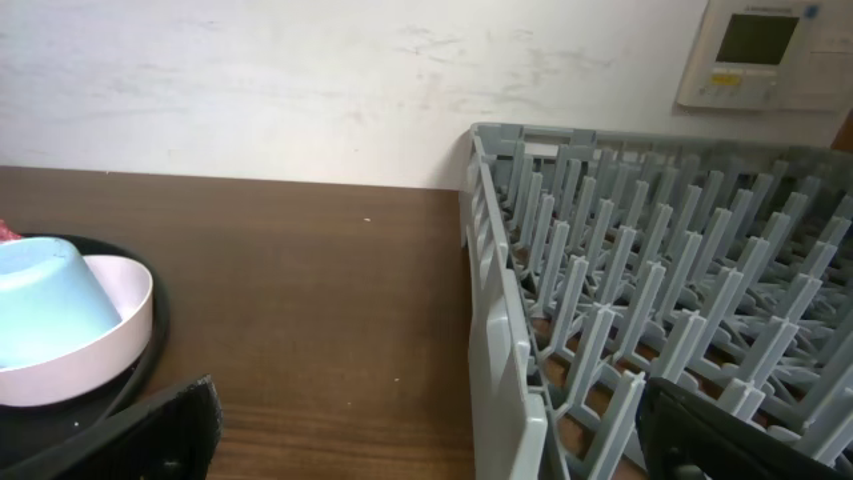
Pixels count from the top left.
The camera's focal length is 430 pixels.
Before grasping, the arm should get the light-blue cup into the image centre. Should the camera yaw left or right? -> Left.
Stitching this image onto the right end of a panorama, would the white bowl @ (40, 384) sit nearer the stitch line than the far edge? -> Yes.
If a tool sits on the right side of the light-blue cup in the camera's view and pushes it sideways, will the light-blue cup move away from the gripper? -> Yes.
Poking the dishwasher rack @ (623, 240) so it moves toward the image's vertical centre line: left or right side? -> Right.
